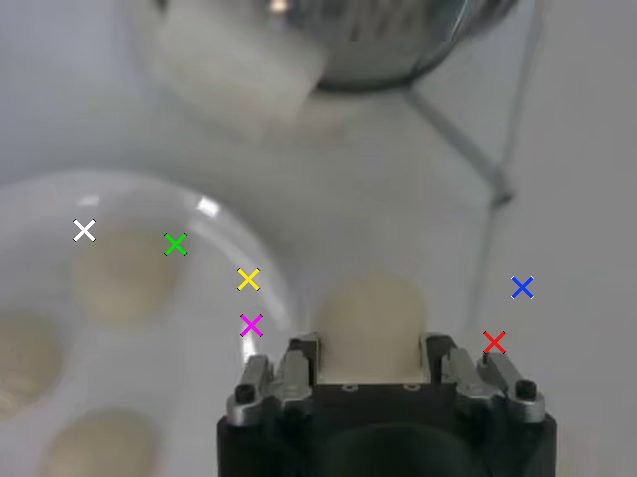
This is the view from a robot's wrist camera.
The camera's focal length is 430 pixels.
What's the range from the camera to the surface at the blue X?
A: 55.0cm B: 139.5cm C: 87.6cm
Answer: A
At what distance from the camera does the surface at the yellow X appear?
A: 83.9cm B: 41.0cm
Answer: B
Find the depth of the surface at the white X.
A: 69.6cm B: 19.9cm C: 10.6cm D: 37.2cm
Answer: D
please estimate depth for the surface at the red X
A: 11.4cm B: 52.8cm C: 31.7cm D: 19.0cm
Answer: B
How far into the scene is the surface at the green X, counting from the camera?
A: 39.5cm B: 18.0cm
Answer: A
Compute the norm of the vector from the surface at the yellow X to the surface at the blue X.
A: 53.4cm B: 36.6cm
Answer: B
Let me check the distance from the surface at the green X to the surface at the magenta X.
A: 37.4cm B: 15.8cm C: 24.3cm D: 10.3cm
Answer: D
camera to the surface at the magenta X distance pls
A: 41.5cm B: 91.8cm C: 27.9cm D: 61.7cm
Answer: A
